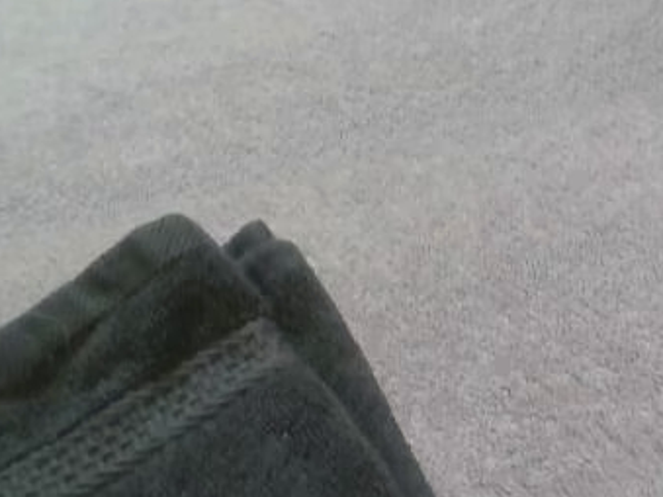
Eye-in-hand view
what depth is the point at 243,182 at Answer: 489 millimeters
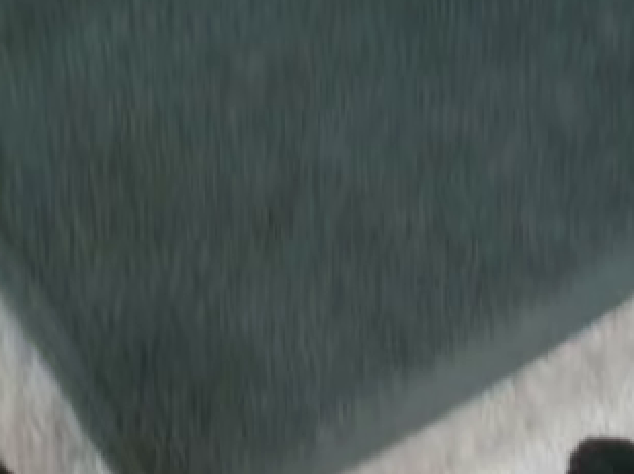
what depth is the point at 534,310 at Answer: 292 millimeters
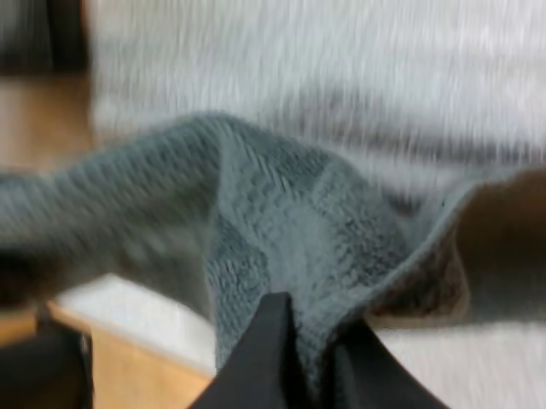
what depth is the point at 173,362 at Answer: 383 millimeters
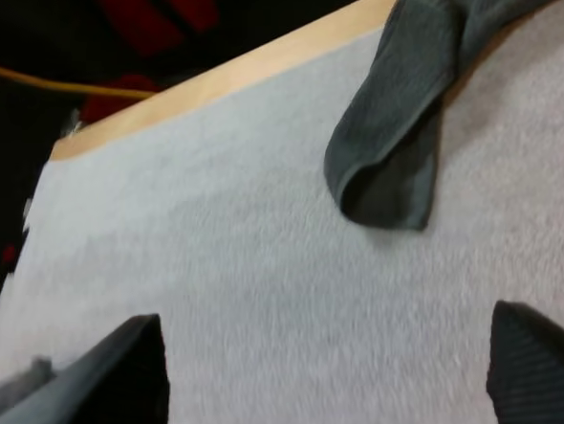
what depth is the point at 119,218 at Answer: 729 millimeters
